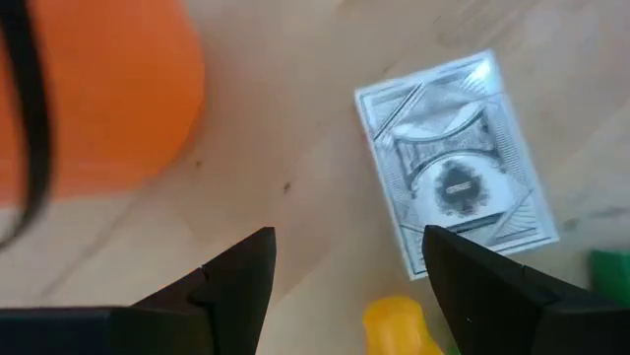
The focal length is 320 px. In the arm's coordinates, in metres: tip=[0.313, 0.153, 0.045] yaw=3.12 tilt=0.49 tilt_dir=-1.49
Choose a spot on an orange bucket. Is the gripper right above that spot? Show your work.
Orange bucket: pixel (94, 94)
Where the gripper would land: (343, 233)
Gap right in the picture ≈ -0.078 m
Gap up in the picture ≈ 0.043 m
Picture right, in the arm's axes = (cos(yaw), sin(yaw)) = (cos(3.12), sin(3.12)) = (-1.000, 0.022)
Picture up, in the arm's axes = (-sin(yaw), cos(yaw)) = (-0.022, -1.000)
Move = gap right × picture right + gap up × picture up = -0.078 × (-1.000, 0.022) + 0.043 × (-0.022, -1.000) = (0.077, -0.045) m
Target = tip + move = (0.313, 0.153) + (0.077, -0.045) = (0.390, 0.108) m
Length of the move = √(0.077² + (-0.045)²) = 0.089 m
Lined up (within 0.02 m)? 0.089 ≥ 0.02, so no
